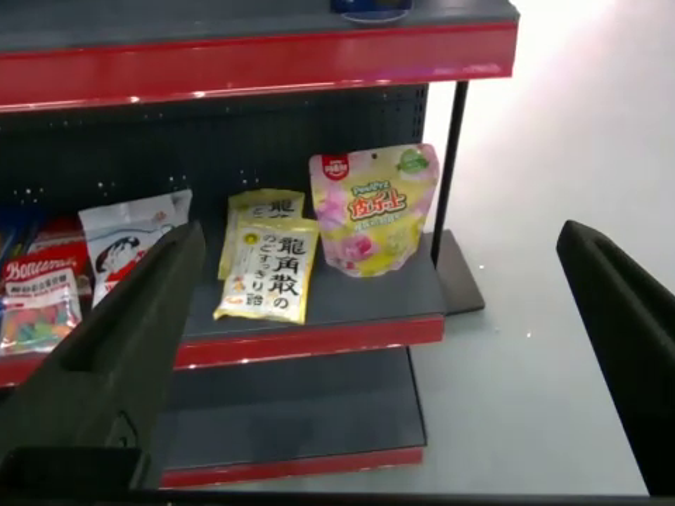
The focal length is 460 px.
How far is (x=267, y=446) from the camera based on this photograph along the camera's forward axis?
961mm

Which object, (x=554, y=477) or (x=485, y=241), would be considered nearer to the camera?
(x=554, y=477)

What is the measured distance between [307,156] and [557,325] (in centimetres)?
86.5

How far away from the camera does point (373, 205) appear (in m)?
0.63

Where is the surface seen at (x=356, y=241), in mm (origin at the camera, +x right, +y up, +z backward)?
(29, 16, -669)

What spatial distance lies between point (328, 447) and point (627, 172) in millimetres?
1423

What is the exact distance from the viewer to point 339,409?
100.6cm

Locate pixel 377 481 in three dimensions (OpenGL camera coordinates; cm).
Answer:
(8.9, -49.9, -99.9)

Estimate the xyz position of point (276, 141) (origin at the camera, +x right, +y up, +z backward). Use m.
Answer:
(-0.101, 0.187, -0.779)

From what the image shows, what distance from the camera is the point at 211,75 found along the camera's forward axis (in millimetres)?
343

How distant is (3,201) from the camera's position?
2.677ft

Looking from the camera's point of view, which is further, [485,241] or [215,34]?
[485,241]

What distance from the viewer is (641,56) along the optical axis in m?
2.00

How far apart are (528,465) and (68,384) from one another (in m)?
1.15

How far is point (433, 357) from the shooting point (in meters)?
1.18

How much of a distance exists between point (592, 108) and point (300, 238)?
1.60 m

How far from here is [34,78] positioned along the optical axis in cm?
33.9

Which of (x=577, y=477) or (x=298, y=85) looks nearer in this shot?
(x=298, y=85)

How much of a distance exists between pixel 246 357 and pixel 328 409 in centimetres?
39.9

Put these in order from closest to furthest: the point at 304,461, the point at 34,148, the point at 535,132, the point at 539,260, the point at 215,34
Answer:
the point at 215,34 → the point at 34,148 → the point at 304,461 → the point at 539,260 → the point at 535,132

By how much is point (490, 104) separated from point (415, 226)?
134.7 centimetres

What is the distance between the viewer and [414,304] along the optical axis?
0.69 meters

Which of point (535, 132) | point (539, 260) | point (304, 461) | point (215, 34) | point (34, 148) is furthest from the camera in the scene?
point (535, 132)
